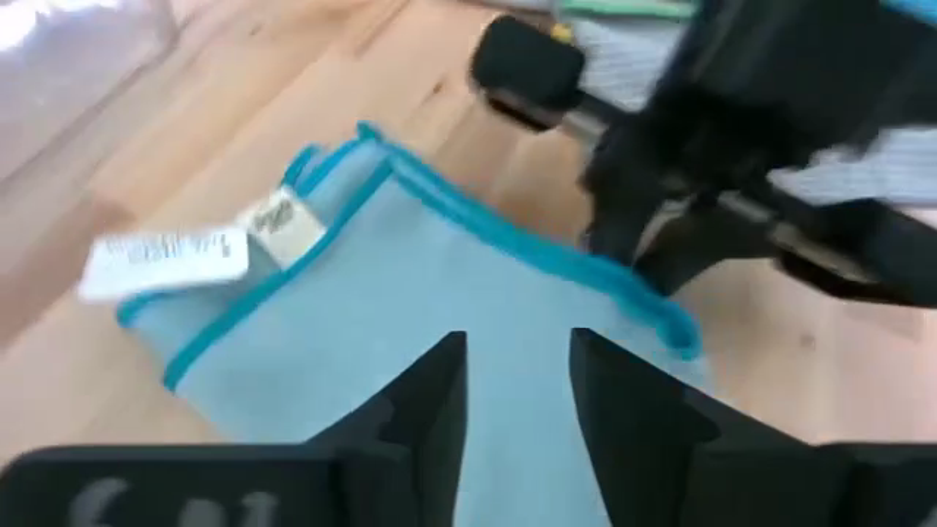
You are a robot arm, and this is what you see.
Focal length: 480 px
How far to the left or right of where the gripper is pointing is the light blue towel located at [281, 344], in cm?
left 8.6 cm
How much more forward travel do the fingers need to be level with the light blue towel, in cm?
6.8 cm
